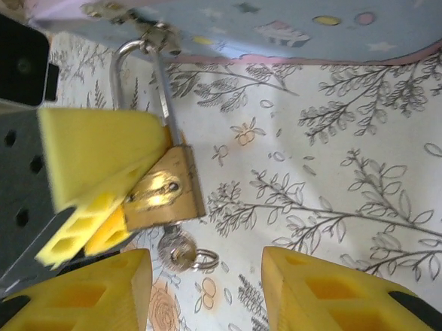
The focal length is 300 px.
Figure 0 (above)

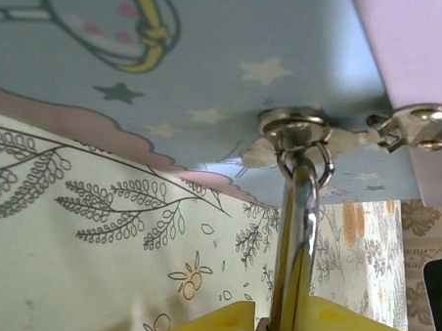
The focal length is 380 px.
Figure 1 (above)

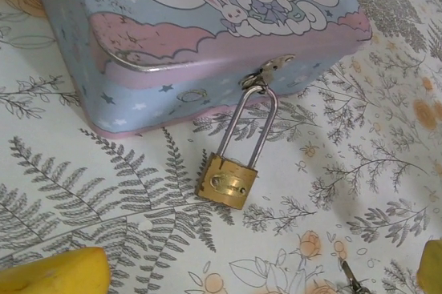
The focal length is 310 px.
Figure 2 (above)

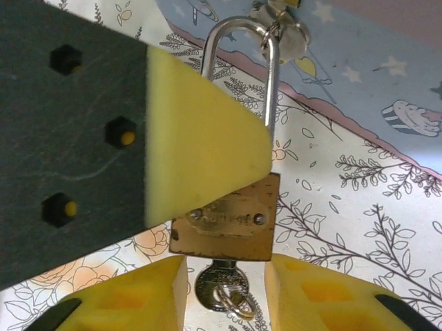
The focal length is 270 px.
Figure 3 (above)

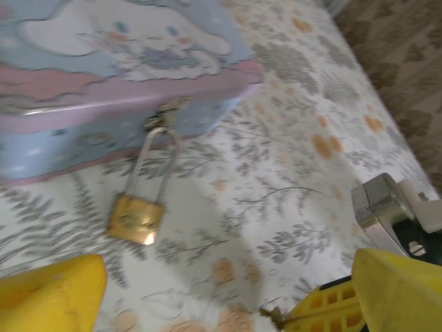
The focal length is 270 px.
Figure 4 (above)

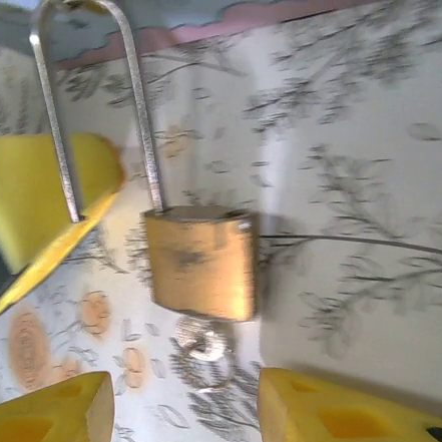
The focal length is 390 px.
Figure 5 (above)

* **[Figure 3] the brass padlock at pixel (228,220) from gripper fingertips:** 29 mm
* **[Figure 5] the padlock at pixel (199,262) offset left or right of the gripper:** 3 mm right
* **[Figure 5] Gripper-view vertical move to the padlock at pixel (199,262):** Up
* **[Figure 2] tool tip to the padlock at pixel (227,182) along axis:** 80 mm
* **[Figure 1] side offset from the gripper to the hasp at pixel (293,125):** 2 mm right
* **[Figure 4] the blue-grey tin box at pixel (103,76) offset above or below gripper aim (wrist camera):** 55 mm up
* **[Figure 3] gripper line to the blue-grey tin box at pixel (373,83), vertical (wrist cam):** 60 mm up
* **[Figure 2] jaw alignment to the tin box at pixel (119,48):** 51 mm left; 55 mm up
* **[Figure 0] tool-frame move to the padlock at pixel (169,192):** 12 mm left; 18 mm up; 13 mm forward
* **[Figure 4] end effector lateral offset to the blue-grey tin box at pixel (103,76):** 57 mm left
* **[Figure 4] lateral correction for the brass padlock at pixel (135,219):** Left
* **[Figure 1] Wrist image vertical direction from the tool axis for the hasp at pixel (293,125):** Up
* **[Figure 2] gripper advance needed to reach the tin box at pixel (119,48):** 44 mm
